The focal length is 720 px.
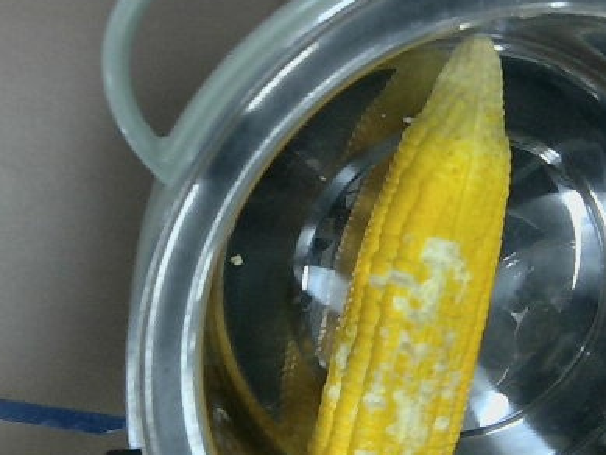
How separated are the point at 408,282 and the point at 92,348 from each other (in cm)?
16.0

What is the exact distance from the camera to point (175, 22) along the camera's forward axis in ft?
0.976

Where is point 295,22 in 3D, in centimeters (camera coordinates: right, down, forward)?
(-0.2, -5.2, 18.2)

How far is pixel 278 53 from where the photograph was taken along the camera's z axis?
18.0 centimetres

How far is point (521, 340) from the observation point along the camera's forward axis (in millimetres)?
306

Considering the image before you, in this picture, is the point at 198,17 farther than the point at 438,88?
Yes

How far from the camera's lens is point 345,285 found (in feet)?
0.931

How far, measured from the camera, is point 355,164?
0.273 meters

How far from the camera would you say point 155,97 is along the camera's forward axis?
30.3 centimetres

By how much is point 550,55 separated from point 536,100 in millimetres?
23

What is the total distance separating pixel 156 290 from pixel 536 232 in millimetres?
176

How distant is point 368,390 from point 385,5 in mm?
125

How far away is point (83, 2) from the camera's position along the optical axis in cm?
29.1

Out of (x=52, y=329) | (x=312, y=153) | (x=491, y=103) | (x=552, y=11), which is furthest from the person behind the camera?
(x=52, y=329)

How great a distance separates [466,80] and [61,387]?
22.1 cm

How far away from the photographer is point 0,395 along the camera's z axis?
0.323 m

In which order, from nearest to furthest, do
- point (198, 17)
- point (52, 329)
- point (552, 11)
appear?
point (552, 11), point (198, 17), point (52, 329)

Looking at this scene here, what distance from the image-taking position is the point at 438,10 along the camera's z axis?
186mm

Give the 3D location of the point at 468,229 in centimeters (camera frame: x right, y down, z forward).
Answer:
(5.3, 0.1, 23.1)

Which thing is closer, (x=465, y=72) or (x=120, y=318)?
(x=465, y=72)

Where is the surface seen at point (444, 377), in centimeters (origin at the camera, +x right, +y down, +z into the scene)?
(4.7, 4.9, 23.9)

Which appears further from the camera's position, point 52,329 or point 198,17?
point 52,329

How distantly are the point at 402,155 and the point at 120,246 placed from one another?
0.139 metres
